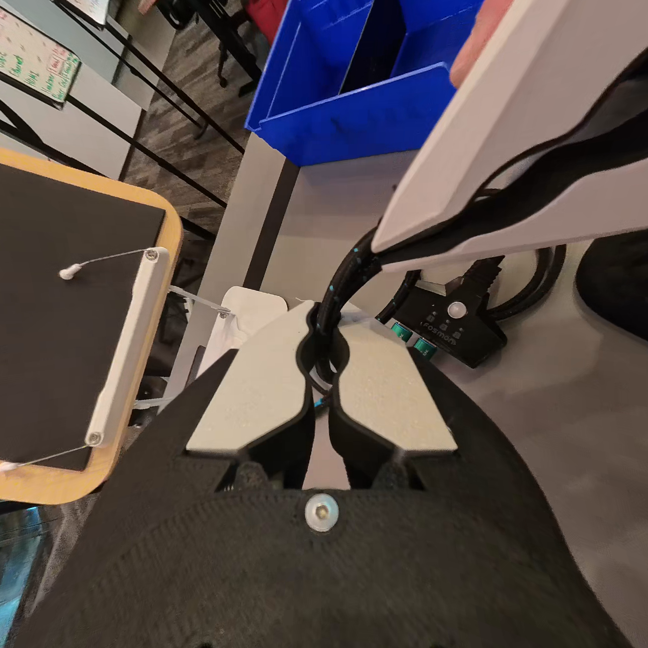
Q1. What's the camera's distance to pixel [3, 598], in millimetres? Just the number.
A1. 2616

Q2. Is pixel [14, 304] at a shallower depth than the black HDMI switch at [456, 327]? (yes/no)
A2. no

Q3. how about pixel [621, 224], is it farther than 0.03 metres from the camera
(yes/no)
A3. yes

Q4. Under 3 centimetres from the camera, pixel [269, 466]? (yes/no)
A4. no

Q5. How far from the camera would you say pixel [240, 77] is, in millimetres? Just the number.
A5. 2347

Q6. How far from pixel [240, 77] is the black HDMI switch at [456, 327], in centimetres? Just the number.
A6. 311.6

